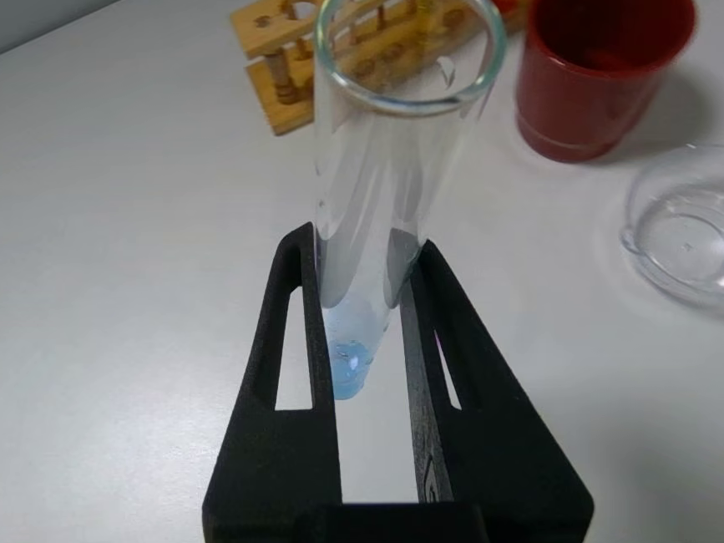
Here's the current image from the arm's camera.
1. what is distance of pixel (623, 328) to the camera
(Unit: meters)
0.319 m.
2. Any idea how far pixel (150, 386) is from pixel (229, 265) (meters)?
0.094 m.
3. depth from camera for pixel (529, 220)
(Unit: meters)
0.350 m.
